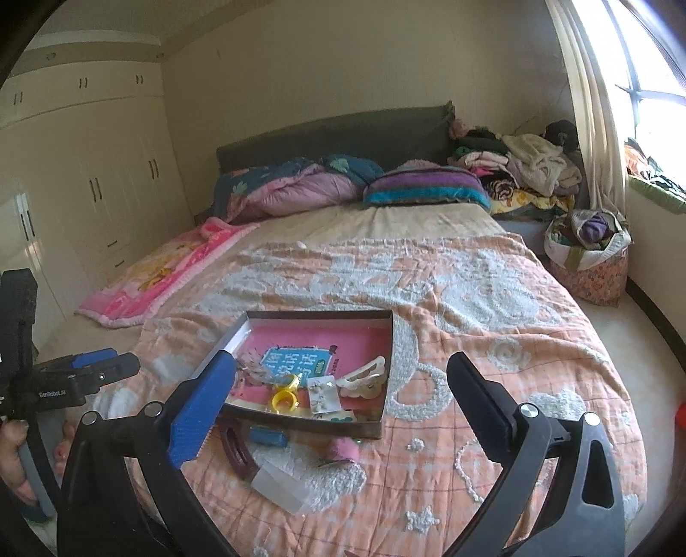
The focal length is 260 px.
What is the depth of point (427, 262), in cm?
67.0
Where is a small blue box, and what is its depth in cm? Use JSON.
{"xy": [267, 437], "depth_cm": 27.5}
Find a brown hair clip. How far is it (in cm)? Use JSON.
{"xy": [236, 452], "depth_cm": 27.1}
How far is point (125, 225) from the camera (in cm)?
183.6
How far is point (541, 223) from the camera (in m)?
1.287
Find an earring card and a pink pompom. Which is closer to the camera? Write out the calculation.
Earring card: at (323, 391), depth ≈ 34.4 cm
Pink pompom: at (340, 450), depth ≈ 24.7 cm
Depths: 24.7 < 34.4
Closer to the camera: pink pompom
